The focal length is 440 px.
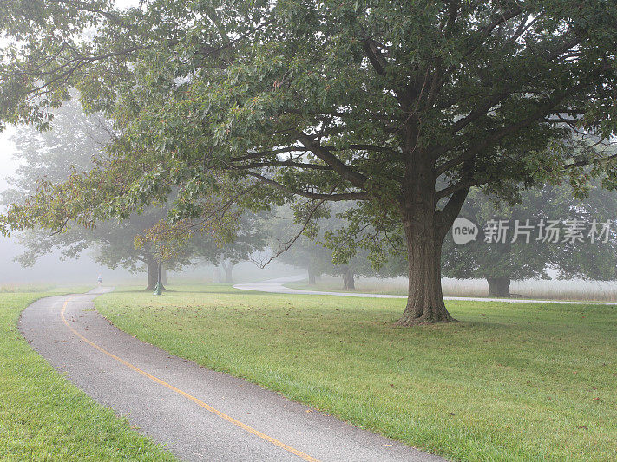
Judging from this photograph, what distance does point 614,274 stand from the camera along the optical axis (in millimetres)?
26879

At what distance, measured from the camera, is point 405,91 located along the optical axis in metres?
12.4

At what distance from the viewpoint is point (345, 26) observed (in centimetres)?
869

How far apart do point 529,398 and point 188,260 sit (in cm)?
3359

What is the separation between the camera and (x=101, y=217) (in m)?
11.7

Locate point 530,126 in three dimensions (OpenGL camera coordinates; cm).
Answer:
(589, 276, -1195)

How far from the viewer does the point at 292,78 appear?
9.70 m

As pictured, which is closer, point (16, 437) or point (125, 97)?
point (16, 437)

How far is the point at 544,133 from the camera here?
1258 centimetres

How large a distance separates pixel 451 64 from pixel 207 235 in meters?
24.1

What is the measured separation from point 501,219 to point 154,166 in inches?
898

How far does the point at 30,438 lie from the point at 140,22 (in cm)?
1112

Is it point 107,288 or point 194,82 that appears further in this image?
point 107,288

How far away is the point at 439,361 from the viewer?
8.67m

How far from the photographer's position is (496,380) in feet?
24.2

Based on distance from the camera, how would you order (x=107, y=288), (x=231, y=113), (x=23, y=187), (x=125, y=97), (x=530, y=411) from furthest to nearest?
(x=107, y=288) > (x=23, y=187) > (x=125, y=97) > (x=231, y=113) > (x=530, y=411)

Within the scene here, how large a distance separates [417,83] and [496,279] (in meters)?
21.5

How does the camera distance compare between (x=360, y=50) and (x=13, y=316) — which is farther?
(x=13, y=316)

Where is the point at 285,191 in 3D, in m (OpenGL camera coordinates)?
(-0.75, 1.28, -14.60)

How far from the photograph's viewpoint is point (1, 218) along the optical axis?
11.8m

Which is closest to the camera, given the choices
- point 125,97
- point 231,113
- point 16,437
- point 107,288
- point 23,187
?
point 16,437

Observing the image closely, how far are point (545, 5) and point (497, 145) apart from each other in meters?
4.91

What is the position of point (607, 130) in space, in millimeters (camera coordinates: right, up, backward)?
(5778, 1951, -8762)
